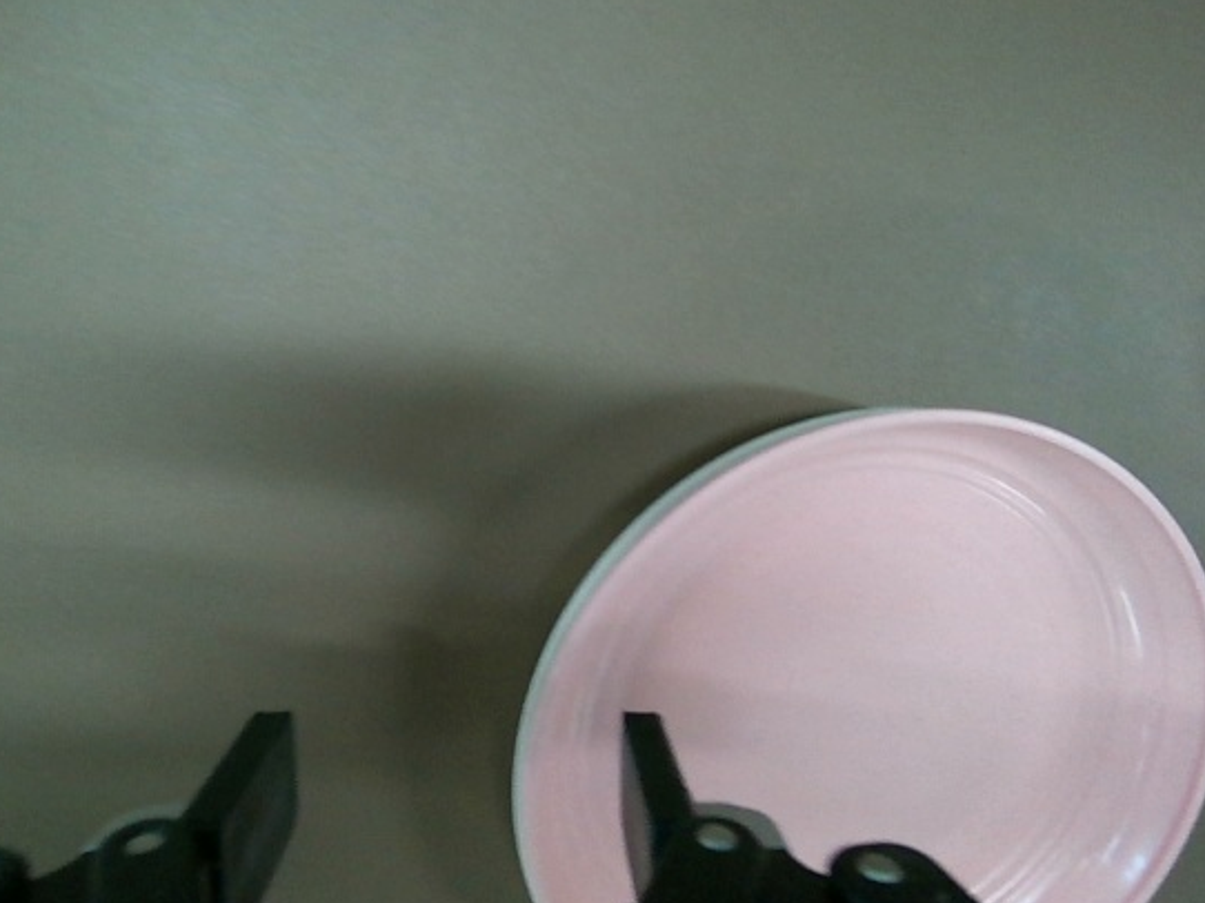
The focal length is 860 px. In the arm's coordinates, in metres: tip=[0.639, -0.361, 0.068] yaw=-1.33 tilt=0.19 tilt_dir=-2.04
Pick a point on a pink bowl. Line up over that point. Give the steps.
Pink bowl: at (914, 628)
Going straight down, the gripper lands at: (433, 603)
Offset right in the picture ~ 0.134 m
Offset up in the picture ~ -0.012 m
Picture right, in the arm's axes = (cos(yaw), sin(yaw)) = (cos(-1.33), sin(-1.33)) = (0.238, -0.971)
Picture up, in the arm's axes = (-sin(yaw), cos(yaw)) = (0.971, 0.238)
Move = offset right * picture right + offset up * picture up = 0.134 * (0.238, -0.971) + (-0.012) * (0.971, 0.238) = (0.020, -0.133) m
New position = tip + move = (0.639, -0.361) + (0.020, -0.133) = (0.659, -0.494) m
Length of the move = sqrt(0.020**2 + (-0.133)**2) = 0.134 m
Already lined up (within 0.02 m)? 0.134 >= 0.02, so no
